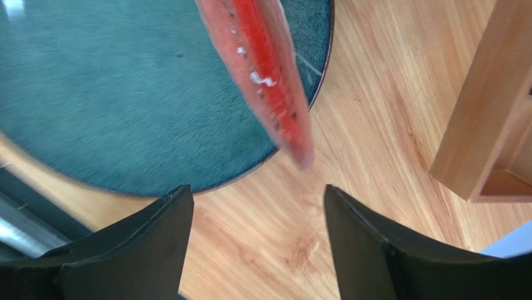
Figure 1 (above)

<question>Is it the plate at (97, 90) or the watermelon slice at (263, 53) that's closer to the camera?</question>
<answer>watermelon slice</answer>
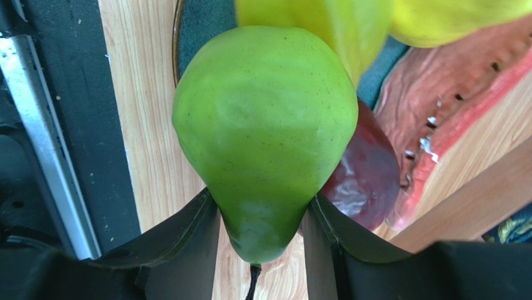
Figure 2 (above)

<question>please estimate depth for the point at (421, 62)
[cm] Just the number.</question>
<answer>19.1</answer>
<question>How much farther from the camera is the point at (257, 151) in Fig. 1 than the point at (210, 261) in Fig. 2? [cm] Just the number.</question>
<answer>11.0</answer>
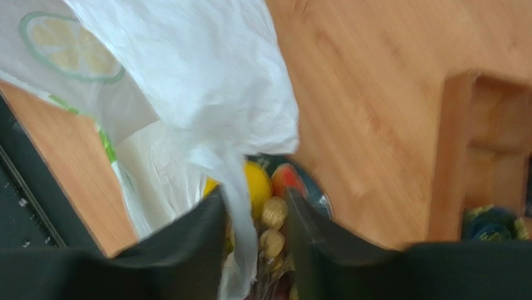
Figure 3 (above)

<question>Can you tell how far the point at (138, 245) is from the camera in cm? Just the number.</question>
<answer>8.1</answer>
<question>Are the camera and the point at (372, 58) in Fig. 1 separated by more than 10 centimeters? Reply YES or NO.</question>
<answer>YES.</answer>
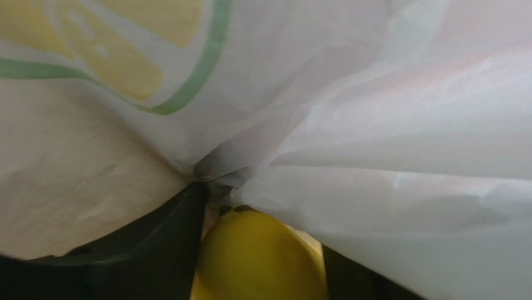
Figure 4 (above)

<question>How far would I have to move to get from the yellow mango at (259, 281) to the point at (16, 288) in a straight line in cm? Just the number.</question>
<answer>7.1</answer>
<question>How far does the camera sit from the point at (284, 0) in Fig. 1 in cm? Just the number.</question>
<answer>19.0</answer>
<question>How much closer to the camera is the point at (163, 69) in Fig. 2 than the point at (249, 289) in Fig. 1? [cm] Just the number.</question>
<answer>13.6</answer>
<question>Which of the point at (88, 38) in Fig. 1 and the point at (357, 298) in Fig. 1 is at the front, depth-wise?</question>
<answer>point at (357, 298) in Fig. 1</answer>
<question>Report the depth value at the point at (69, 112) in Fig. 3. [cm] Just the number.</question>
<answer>34.8</answer>
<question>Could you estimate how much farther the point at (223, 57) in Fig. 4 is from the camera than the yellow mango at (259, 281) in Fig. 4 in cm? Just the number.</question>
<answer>2.1</answer>
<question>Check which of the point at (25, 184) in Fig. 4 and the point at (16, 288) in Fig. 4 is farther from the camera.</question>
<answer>point at (25, 184) in Fig. 4</answer>
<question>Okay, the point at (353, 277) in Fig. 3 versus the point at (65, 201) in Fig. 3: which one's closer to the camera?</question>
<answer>point at (353, 277) in Fig. 3</answer>
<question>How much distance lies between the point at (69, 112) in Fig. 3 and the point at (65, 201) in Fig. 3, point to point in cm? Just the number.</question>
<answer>9.9</answer>
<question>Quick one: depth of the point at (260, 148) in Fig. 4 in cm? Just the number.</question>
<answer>12.9</answer>
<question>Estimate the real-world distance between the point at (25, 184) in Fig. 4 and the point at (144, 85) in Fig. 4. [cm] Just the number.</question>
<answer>5.1</answer>
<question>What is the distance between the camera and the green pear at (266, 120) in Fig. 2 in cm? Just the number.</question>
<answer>9.6</answer>
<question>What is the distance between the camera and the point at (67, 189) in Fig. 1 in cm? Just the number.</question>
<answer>22.7</answer>
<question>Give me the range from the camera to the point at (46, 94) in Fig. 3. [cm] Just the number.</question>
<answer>33.7</answer>
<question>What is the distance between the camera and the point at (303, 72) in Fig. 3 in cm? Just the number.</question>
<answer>40.4</answer>
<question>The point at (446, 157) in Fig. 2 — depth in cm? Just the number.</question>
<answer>30.8</answer>
